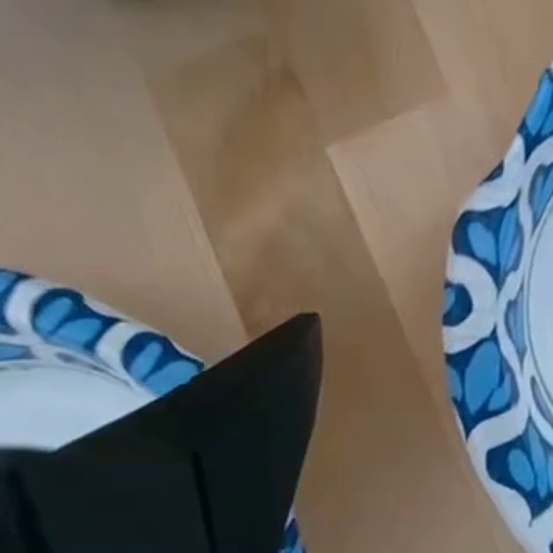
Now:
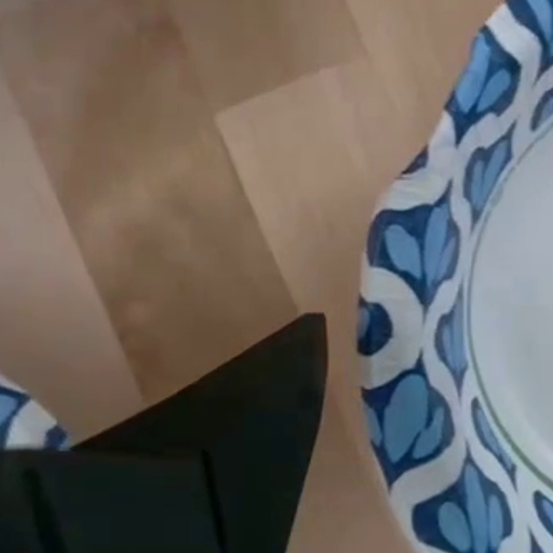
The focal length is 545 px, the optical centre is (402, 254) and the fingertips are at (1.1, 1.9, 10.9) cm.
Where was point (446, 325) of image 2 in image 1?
[512, 309]
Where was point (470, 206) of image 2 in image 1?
[532, 212]
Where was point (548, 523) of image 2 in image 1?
out of view
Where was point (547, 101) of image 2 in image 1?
out of view
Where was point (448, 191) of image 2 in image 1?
[517, 197]
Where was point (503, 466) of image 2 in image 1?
out of view
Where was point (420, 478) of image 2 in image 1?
[493, 427]
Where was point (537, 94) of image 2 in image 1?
out of view
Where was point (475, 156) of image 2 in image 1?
[538, 171]
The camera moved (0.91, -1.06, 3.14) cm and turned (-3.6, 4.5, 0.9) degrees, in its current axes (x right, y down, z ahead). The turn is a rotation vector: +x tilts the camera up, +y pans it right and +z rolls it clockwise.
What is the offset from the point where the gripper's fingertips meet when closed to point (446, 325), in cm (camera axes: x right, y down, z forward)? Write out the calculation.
Match in image 1: (512, 309)
Lens distortion: small
Without the rotation = (512, 309) rotated by (3.6, -4.5, -0.9) degrees = (468, 273)
Disparity in y = 273 - 325 = -52 px
Pixels from centre = 273 - 254 = 19 px
Depth = (focal length × move down - pixels from centre × move ahead) / disparity = (545 × (-1.06) - 19 × 3.14) / (-52) = (-577.7 - 59.66) / (-52) = -637.36 / (-52) = 12.3 cm
Right of the camera = (x - centre x) × depth / focal length = (446 - 402) × 12.3 / 545 = 1.0 cm
Down from the camera = (y - centre y) × depth / focal length = (325 - 254) × 12.3 / 545 = 1.6 cm
Offset = (right, down, depth) - fingertips = (1.0, 1.6, 12.3) - (1.1, 1.9, 10.9) = (-0.1, -0.3, 1.4) cm
Between the fingers? maybe
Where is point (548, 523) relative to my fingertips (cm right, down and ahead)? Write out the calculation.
Match in image 1: out of view, so can't triangulate
Estimated depth ≈ 13.5 cm
Right of the camera = (x - centre x) × depth / focal length = (548 - 402) × 13.5 / 545 = 3.6 cm
Down from the camera = (y - centre y) × depth / focal length = (523 - 254) × 13.5 / 545 = 6.7 cm
Offset = (right, down, depth) - fingertips = (3.6, 6.7, 13.5) - (1.1, 1.9, 10.9) = (2.5, 4.8, 2.6) cm
Between the fingers? no
